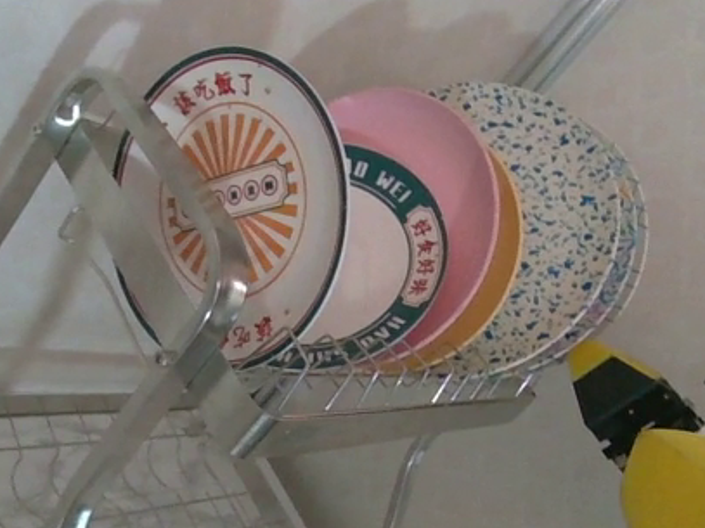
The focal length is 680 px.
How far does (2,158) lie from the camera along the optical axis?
0.49 m

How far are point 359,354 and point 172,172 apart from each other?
0.16 metres

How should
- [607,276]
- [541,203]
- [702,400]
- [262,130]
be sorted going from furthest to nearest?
[702,400], [541,203], [607,276], [262,130]

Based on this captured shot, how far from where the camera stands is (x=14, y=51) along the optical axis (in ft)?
1.43

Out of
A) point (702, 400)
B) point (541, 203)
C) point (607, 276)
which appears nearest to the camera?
point (607, 276)

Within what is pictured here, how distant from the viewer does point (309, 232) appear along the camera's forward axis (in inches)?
13.84

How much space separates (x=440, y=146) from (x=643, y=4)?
436mm

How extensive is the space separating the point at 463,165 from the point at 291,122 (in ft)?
0.48

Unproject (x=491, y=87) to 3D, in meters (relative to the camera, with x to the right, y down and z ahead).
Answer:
(0.113, -0.147, 0.573)

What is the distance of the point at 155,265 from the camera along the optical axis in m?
0.35

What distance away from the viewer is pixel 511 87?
565 mm

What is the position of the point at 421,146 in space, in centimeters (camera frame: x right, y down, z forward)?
(4.7, -8.2, 47.6)

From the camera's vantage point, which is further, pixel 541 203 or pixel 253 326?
pixel 541 203

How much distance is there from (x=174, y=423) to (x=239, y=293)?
0.53m

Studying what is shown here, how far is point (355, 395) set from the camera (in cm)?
40.3

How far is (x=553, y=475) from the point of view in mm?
741

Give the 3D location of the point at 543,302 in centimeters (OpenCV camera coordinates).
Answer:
(13.5, 2.7, 50.4)

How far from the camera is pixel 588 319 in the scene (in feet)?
1.63

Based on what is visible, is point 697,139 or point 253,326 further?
point 697,139

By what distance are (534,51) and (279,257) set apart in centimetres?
54.3

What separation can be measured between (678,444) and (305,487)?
2.853ft

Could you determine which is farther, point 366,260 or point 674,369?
point 674,369

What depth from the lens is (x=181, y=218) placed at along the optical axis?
397 millimetres
